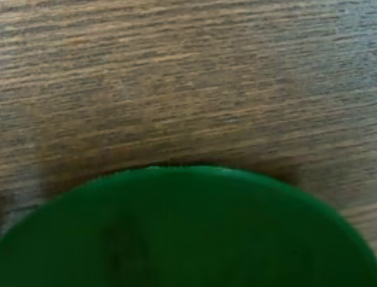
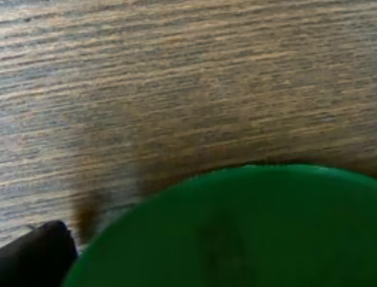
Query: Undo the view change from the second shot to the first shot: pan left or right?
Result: Left.
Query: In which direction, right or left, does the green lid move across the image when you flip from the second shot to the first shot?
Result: Left.
